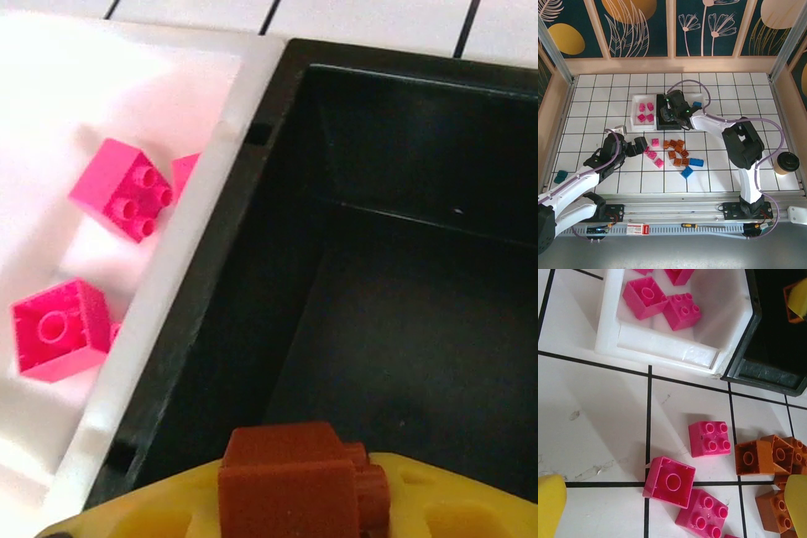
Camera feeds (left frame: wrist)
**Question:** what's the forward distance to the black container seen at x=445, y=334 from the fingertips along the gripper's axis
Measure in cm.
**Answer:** 8.9 centimeters

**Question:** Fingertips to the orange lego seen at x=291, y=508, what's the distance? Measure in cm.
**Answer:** 2.8 centimeters

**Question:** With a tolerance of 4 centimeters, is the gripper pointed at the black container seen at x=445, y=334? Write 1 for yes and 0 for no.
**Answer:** 0

